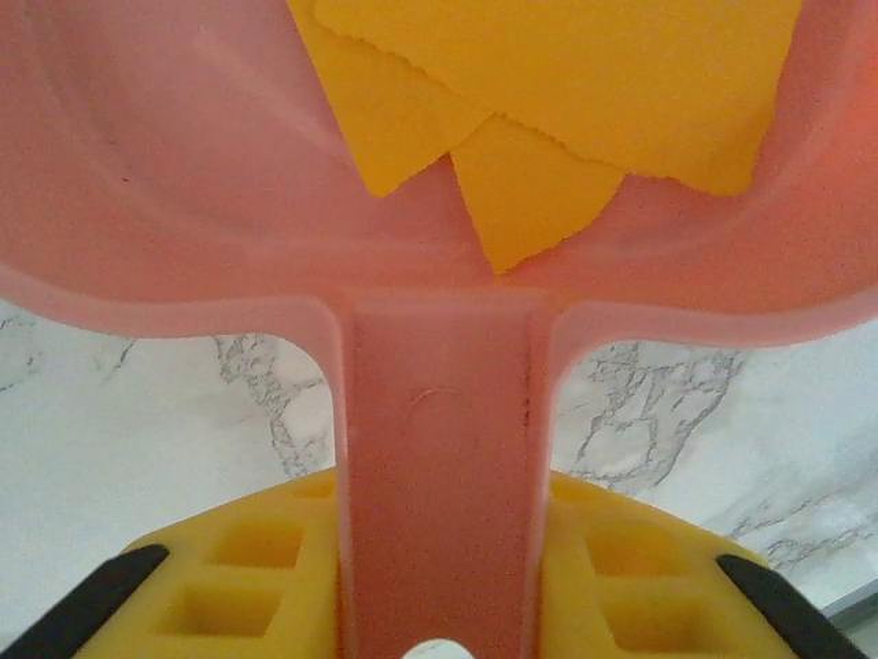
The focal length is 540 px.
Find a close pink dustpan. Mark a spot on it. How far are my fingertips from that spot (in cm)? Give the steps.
Where the fingertips would meet: at (442, 494), depth ≈ 9.5 cm
Close pink dustpan: at (184, 195), depth ≈ 9.0 cm
Forward = object depth - fingertip depth = 9.0 - 9.5 = -0.5 cm
Right of the fingertips ≈ -4.3 cm
Down from the fingertips ≈ -5.2 cm
Total distance = √(forward² + right² + down²) = √((-0.5)² + (-4.3)² + (-5.2)²) = 6.8 cm
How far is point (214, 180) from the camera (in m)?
0.090
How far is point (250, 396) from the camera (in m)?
0.126
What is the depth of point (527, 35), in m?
0.079
